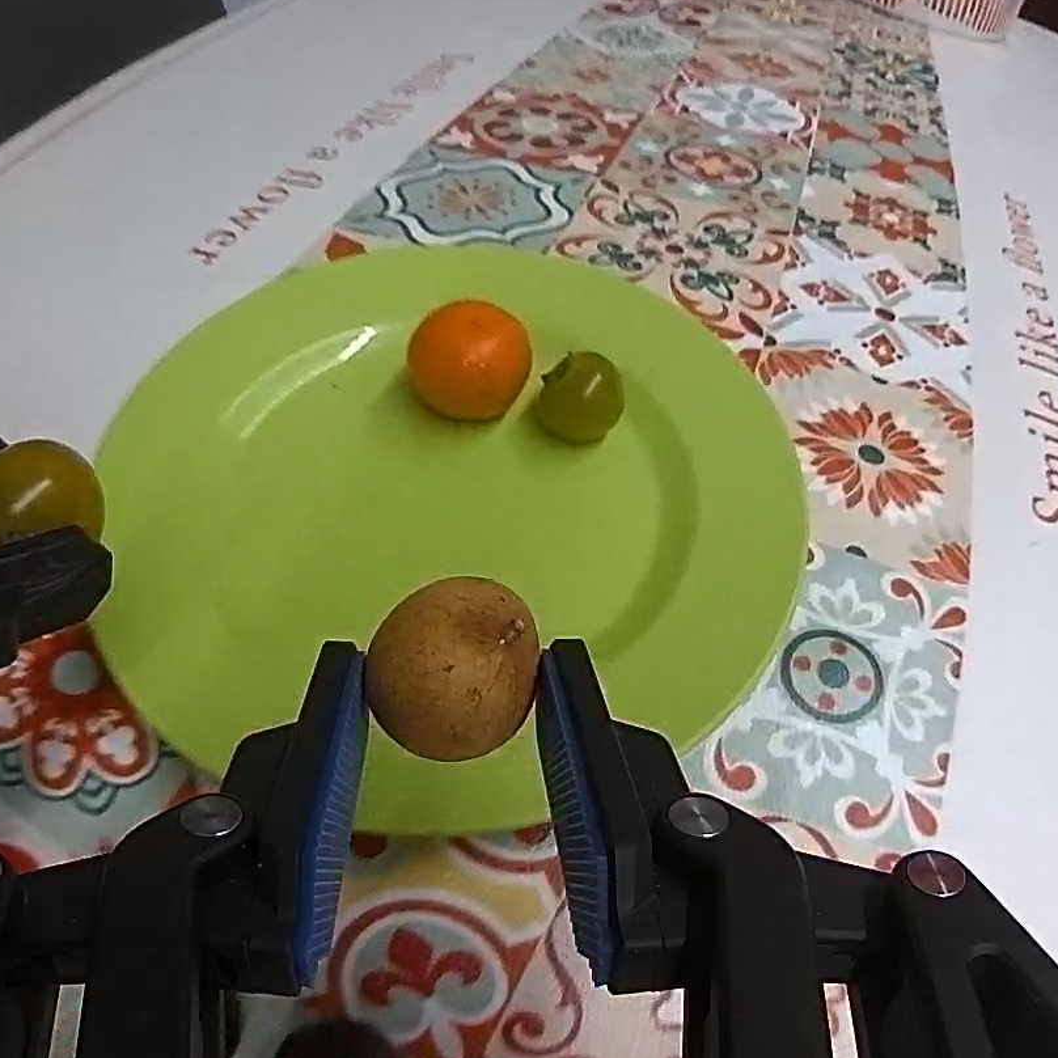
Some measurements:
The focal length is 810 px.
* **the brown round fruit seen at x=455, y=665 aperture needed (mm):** 25
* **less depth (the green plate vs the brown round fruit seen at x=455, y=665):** brown round fruit
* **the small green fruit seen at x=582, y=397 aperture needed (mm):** 30
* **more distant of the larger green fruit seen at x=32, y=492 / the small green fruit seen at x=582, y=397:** small green fruit
